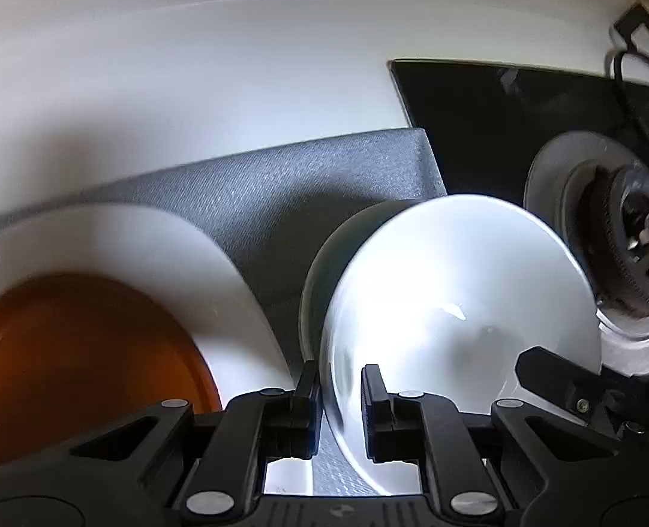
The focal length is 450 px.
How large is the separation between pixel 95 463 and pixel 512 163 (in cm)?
31.4

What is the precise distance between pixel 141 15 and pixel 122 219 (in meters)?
0.180

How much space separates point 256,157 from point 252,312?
9.8 centimetres

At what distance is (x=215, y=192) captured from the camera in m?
0.244

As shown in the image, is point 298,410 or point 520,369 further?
point 520,369

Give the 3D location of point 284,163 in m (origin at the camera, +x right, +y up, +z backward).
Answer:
(-0.024, 0.058, -0.258)

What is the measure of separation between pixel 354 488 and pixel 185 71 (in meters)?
0.272

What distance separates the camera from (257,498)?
62mm

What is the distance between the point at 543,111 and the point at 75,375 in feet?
1.241

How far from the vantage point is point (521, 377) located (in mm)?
180

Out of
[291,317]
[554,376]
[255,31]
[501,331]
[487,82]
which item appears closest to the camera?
[554,376]

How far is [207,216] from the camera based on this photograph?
240mm

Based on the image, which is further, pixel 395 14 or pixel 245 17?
pixel 395 14

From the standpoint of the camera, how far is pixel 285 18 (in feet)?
0.976

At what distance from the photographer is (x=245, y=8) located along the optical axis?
0.960 ft

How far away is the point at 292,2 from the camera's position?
303mm

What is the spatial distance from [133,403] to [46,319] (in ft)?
0.201

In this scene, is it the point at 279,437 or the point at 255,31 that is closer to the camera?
the point at 279,437

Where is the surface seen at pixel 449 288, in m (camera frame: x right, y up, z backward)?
(0.053, -0.011, -0.187)

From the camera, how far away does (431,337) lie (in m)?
0.198

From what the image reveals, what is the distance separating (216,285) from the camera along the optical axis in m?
0.204

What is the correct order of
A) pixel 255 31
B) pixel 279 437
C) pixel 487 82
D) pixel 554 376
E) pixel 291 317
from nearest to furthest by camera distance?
pixel 279 437
pixel 554 376
pixel 291 317
pixel 255 31
pixel 487 82

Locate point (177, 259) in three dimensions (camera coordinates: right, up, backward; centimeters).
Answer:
(-6.9, 0.2, -20.3)
